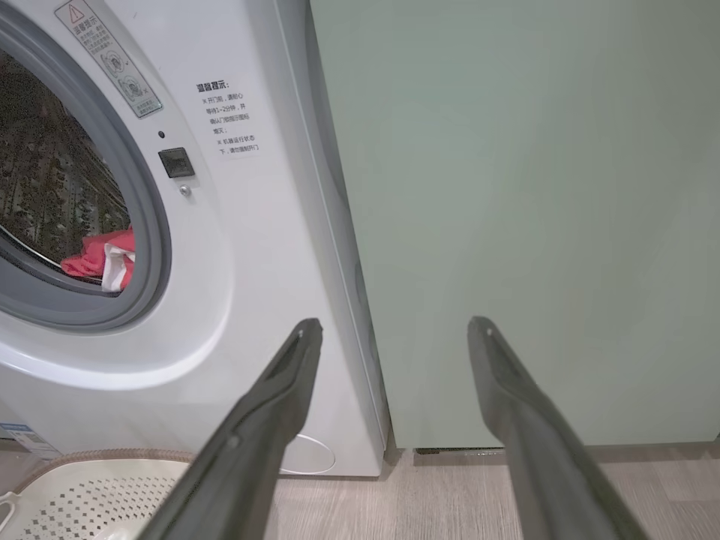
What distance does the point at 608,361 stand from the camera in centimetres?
37.4

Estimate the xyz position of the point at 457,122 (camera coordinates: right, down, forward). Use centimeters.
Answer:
(7.3, -10.9, 27.7)

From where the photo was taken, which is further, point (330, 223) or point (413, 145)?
point (330, 223)

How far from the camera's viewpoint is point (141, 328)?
454mm

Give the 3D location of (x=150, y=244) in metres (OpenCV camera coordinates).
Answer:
(-0.205, -0.024, 0.382)

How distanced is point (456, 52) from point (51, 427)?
0.756m

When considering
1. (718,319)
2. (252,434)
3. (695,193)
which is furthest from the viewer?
(718,319)

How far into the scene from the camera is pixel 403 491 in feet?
1.778

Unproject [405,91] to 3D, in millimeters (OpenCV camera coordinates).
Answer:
(33, -127, 271)

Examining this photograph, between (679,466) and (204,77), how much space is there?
764 millimetres

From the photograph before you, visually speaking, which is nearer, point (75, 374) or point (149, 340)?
point (149, 340)

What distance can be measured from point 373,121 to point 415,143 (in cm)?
3.5

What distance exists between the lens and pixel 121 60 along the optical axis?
0.966 ft

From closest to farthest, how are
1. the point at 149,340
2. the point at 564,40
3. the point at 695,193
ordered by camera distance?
the point at 564,40 → the point at 695,193 → the point at 149,340

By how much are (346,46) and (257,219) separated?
0.148 metres

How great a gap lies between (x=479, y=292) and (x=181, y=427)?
45.8 centimetres

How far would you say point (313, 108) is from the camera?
295mm

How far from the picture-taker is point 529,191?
29.4 cm

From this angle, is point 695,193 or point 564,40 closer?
point 564,40

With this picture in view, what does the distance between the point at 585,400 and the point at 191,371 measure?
1.573ft

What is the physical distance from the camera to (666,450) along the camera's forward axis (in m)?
0.508

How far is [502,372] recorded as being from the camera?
0.085 meters

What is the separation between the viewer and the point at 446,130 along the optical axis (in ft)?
0.921
